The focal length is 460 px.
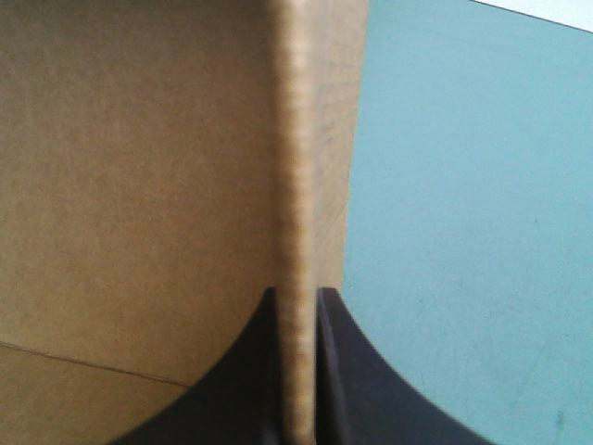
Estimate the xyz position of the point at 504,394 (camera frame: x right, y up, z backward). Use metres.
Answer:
(0.146, -0.135, -0.322)

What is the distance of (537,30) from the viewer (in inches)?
17.29

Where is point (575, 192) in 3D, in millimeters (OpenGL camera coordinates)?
(229, 7, -377)

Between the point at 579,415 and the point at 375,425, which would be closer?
the point at 375,425

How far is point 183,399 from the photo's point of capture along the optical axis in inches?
2.78

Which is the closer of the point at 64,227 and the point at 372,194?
the point at 64,227

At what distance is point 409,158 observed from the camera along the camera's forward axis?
0.392m

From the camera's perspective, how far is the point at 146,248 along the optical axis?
16.6 cm

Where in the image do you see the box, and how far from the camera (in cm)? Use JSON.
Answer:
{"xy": [139, 185], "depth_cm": 16.2}

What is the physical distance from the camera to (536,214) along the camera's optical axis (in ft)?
1.217

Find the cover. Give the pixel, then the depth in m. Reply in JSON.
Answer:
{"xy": [176, 185], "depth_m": 0.161}

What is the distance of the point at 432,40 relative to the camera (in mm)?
437

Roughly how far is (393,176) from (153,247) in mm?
260

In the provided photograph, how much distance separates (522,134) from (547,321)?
6.18 inches

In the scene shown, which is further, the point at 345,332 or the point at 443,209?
the point at 443,209

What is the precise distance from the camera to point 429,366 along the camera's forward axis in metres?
0.329

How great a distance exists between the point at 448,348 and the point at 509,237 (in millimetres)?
101

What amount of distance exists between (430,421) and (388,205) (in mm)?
317

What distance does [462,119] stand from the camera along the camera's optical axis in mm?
405
